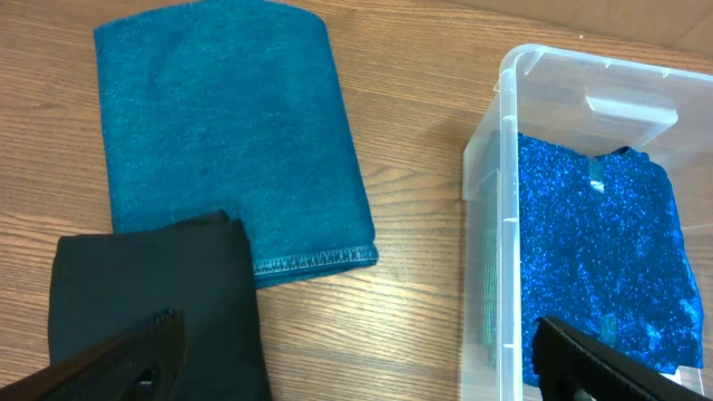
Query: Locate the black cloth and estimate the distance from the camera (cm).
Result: <156, 301>, 26.0 centimeters
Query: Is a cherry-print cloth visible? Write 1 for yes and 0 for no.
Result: 0
